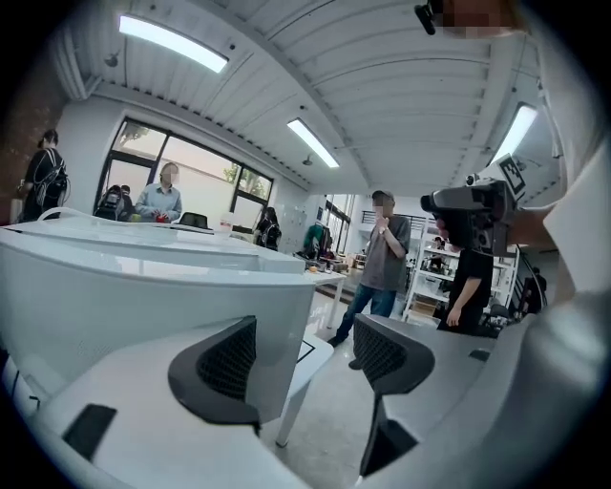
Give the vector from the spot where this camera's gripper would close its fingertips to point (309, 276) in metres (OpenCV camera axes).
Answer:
(0.032, 0.252, 1.294)

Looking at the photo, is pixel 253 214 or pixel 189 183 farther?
pixel 253 214

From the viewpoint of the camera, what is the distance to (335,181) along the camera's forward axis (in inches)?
154.24

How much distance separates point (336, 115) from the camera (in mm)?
1598

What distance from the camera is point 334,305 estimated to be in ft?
6.328

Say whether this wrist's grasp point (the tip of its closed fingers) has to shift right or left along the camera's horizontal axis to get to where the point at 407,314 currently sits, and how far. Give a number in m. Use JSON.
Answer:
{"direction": "right", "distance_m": 1.828}

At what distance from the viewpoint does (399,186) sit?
9.768 feet

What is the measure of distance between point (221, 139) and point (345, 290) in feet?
13.924

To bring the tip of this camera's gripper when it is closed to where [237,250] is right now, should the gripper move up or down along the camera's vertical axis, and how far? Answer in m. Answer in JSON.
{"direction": "up", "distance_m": 0.045}

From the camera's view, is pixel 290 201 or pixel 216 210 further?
pixel 290 201

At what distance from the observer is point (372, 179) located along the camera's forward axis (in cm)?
318.7

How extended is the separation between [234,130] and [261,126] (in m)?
0.632

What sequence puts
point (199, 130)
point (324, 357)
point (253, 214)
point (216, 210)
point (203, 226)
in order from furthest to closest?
point (253, 214) > point (216, 210) > point (199, 130) > point (203, 226) > point (324, 357)

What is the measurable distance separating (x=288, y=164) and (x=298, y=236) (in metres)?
1.947

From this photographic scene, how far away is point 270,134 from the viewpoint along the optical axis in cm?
228.2

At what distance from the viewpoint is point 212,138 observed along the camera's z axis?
214.4 centimetres

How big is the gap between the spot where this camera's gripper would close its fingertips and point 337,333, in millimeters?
1892

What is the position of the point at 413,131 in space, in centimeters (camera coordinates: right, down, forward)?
(152.8, -162.1, 142.8)

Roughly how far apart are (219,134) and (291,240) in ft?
9.624

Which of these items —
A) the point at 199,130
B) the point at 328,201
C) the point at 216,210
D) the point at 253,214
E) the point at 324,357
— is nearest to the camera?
the point at 324,357

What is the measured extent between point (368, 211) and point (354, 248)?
4.944 ft

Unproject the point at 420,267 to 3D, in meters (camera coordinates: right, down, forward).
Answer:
(2.166, 0.420, 2.288)

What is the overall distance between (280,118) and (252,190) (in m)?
1.957

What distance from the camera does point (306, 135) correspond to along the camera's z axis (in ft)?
5.654

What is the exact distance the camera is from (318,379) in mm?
1008

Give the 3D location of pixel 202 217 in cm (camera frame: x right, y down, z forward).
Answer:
(-123.9, -34.3, 150.8)

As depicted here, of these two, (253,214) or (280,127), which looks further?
(253,214)
